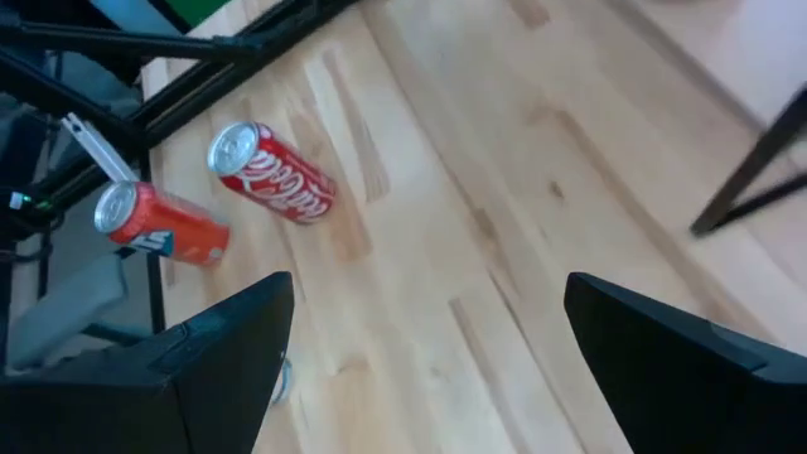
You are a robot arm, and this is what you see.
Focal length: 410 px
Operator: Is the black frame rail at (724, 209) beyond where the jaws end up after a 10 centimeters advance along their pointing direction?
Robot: yes
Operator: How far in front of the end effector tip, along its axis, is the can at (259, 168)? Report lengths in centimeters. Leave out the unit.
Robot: 24.2
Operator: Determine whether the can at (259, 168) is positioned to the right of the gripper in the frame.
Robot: no
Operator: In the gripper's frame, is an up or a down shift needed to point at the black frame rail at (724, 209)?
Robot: down
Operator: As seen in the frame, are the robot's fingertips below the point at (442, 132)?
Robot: yes
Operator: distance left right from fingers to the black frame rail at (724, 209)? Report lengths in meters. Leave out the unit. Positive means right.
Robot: 0.190
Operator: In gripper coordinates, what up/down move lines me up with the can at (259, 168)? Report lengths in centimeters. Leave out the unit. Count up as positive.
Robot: -2.2
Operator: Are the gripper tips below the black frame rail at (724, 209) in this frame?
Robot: yes
